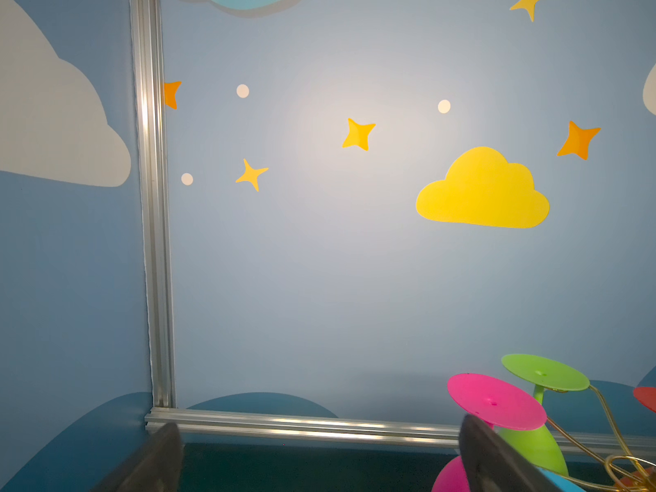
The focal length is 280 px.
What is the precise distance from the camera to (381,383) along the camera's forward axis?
1.862 ft

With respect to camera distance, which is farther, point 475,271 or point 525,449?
point 475,271

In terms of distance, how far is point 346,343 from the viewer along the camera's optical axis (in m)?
0.553

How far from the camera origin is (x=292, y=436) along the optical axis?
0.516 meters

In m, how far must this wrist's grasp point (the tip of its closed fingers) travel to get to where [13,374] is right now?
0.388

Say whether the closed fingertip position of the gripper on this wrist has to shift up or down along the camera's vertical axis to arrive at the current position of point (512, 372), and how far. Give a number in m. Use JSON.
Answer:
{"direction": "down", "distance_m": 0.070}

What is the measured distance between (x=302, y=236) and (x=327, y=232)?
0.154 ft

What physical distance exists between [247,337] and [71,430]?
0.912ft

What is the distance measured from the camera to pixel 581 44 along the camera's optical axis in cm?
50.8

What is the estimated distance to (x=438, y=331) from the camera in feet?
1.838

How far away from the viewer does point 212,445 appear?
53.6 cm

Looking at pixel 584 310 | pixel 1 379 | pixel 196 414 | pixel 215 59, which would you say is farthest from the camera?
pixel 584 310

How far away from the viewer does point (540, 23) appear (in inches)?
19.74

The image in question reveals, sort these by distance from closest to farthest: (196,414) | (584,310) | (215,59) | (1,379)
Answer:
(1,379), (215,59), (196,414), (584,310)

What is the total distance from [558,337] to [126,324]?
32.70 inches

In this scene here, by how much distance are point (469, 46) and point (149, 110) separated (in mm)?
540

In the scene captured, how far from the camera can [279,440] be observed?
1.735 ft

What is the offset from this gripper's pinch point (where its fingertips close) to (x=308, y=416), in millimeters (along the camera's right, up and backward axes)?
(-40, -285, -479)

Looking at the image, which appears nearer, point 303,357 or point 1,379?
point 1,379

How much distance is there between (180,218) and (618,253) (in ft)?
2.759

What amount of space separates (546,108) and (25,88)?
0.732 m

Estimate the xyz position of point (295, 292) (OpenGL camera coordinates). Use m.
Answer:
(-0.065, -0.088, -0.535)

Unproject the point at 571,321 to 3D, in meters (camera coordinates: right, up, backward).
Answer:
(0.497, -0.145, -0.572)

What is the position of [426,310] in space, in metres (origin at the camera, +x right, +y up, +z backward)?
(0.197, -0.123, -0.554)

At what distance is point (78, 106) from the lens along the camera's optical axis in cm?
35.8

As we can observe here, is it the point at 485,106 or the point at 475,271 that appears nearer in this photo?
the point at 485,106

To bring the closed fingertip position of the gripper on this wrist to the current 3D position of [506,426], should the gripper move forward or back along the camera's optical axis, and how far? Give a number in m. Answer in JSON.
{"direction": "forward", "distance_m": 0.122}
